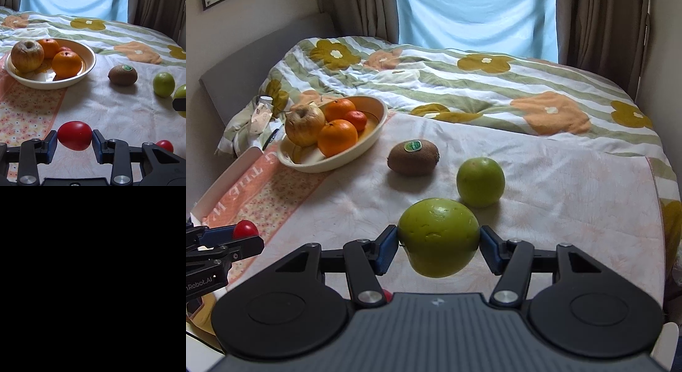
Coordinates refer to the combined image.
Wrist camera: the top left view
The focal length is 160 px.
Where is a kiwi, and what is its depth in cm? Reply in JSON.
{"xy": [123, 75], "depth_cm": 31.0}
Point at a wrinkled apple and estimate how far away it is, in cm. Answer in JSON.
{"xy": [27, 56], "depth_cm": 29.0}
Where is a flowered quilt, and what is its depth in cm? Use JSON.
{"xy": [89, 24], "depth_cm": 106.4}
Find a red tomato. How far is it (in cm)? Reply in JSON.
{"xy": [74, 135], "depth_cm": 14.0}
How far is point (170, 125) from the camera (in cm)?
25.3
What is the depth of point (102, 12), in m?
1.440
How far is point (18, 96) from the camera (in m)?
0.285
